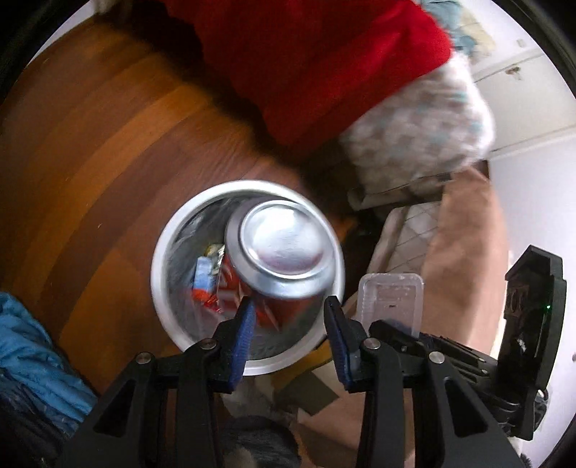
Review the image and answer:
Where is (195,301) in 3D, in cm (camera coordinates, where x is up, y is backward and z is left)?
(-11.0, -39.4, 18.5)

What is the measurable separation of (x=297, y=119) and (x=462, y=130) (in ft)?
1.137

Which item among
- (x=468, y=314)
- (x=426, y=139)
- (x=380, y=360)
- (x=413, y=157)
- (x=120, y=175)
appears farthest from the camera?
(x=120, y=175)

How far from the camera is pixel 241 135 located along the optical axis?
54.6 centimetres

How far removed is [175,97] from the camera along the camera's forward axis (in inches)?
18.45

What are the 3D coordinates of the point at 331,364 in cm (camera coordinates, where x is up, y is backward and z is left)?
(-20.7, -33.5, -7.1)

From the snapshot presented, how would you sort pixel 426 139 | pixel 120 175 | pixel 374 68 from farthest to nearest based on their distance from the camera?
pixel 120 175 > pixel 426 139 > pixel 374 68

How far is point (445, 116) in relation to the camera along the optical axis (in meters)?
0.271

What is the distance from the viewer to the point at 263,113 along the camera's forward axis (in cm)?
49.6

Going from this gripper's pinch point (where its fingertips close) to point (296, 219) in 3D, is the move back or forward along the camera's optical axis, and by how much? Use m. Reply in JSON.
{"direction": "forward", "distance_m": 0.118}

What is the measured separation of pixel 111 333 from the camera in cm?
36.4

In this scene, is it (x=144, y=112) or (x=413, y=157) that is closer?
(x=413, y=157)

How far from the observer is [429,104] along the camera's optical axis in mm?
275

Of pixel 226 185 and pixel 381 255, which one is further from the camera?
pixel 381 255

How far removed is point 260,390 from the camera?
0.403 metres

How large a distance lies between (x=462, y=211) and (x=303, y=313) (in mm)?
366

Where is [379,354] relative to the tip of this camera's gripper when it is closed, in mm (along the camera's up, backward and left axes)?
(-5, 62, -33)

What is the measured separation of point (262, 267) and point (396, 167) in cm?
34.6

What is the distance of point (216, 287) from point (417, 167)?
0.465 metres

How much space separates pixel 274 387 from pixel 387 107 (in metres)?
0.561

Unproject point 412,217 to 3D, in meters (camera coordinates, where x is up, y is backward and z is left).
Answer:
(0.061, -0.447, -0.278)

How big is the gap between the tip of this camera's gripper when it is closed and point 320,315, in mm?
185

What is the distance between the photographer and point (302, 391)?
0.293m

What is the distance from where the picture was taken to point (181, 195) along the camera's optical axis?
1.549ft

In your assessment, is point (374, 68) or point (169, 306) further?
point (374, 68)

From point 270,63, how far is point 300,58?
7.6 cm

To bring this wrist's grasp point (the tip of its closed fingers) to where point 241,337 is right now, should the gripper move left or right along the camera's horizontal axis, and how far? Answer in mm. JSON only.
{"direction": "left", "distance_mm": 20}
